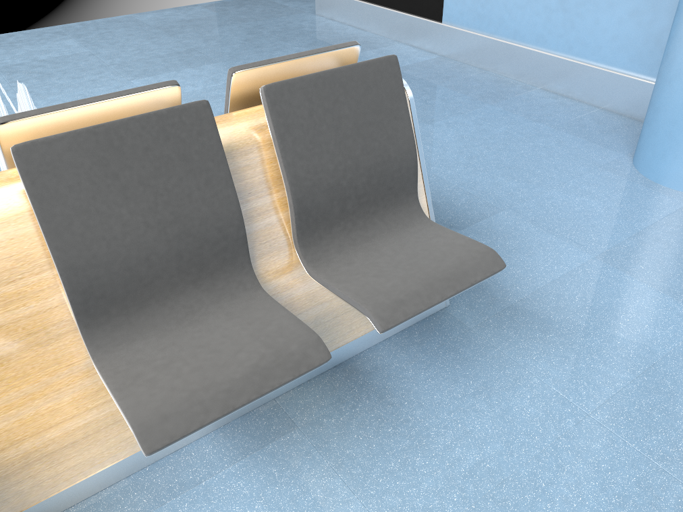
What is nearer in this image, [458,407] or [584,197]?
[458,407]

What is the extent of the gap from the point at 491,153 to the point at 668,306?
4.60 feet

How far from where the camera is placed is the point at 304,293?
1.90 m

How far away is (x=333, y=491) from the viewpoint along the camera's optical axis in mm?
1624

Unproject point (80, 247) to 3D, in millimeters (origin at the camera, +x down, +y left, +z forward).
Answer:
(-20, 631, 1447)

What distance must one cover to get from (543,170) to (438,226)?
144cm

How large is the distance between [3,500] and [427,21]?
14.7 ft

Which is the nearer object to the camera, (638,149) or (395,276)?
(395,276)

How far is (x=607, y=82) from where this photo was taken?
3803 millimetres

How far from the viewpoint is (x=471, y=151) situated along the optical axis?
11.1ft

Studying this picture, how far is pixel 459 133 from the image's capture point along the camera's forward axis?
359 centimetres

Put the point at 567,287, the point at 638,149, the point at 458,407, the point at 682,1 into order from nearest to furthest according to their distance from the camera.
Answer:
the point at 458,407 → the point at 567,287 → the point at 682,1 → the point at 638,149

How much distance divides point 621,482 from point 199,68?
414 centimetres

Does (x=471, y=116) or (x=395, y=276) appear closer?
(x=395, y=276)

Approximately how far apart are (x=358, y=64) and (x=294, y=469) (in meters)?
1.20

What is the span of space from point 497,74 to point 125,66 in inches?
114

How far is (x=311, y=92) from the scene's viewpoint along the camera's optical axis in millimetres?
1741

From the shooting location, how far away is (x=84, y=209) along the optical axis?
144 cm

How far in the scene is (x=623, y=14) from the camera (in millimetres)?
3598

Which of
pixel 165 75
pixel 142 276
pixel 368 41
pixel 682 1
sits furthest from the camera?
pixel 368 41

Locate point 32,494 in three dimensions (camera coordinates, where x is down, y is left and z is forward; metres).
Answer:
(0.61, 0.79, 1.54)

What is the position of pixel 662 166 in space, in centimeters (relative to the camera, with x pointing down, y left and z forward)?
(-45, -161, 299)

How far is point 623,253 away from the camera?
2536mm
